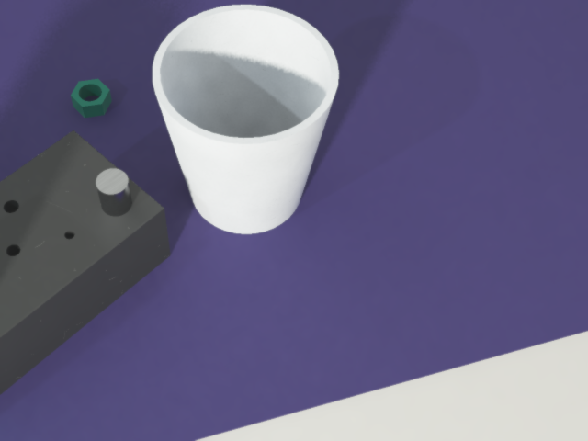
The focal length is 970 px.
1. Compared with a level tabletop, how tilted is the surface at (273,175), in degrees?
around 82 deg
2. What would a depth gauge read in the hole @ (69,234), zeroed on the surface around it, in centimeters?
around 0.4 cm
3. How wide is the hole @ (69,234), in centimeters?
around 0.4 cm
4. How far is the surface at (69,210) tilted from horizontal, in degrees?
around 0 deg
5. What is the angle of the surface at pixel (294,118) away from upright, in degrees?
around 8 deg
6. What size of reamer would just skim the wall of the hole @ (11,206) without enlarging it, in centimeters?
around 0.6 cm
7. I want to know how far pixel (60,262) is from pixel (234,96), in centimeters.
around 11.1 cm
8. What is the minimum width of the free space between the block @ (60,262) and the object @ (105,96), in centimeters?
around 3.7 cm
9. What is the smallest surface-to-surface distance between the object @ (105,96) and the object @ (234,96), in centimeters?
around 5.3 cm
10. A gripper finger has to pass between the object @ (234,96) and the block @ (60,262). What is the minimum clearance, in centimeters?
around 1.8 cm
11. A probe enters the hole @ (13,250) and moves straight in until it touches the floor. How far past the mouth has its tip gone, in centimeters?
around 0.7 cm
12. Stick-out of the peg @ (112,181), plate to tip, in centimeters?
around 1.5 cm
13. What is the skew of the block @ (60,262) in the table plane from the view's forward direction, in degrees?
around 40 deg
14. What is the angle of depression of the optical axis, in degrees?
around 56 deg
